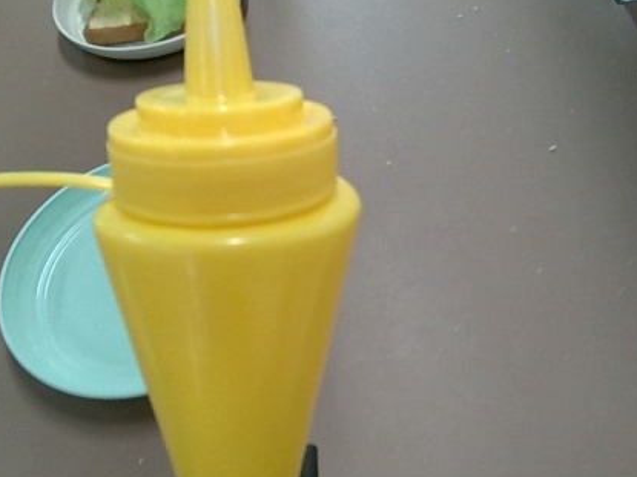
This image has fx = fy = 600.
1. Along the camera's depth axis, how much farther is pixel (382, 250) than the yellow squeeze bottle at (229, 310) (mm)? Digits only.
337
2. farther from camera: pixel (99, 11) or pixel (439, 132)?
pixel (99, 11)
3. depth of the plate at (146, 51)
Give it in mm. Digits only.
550
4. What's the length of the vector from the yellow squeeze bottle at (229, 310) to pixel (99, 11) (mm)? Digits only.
592
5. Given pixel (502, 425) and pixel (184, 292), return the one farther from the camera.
pixel (502, 425)
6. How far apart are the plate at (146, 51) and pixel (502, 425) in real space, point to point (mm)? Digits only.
439
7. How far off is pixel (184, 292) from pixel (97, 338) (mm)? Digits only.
339
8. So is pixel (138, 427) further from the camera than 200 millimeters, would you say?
Yes
